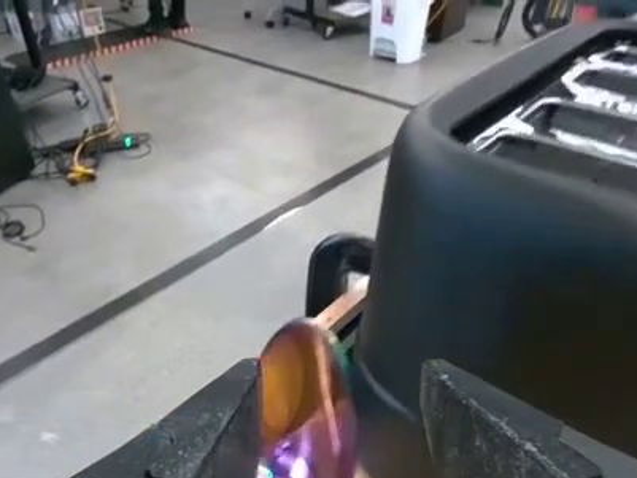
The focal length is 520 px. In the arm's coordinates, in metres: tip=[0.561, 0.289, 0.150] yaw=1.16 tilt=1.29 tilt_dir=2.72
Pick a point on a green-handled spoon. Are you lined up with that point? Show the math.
Green-handled spoon: pixel (305, 396)
Going straight down, the gripper lands at: (344, 380)
Gap right in the image: about -0.008 m
Gap up in the image: about -0.001 m
Image right, in the arm's axes = (cos(yaw), sin(yaw)) = (cos(1.16), sin(1.16)) = (0.399, 0.917)
Image up, in the arm's axes = (-sin(yaw), cos(yaw)) = (-0.917, 0.399)
Move = gap right * image right + gap up * image up = -0.008 * (0.399, 0.917) + (-0.001) * (-0.917, 0.399) = (-0.002, -0.008) m
Goal = tip + move = (0.561, 0.289) + (-0.002, -0.008) = (0.559, 0.281) m
Length of the move = sqrt((-0.002)^2 + (-0.008)^2) = 0.008 m
Lined up (within 0.02 m)? 0.008 < 0.02, so yes
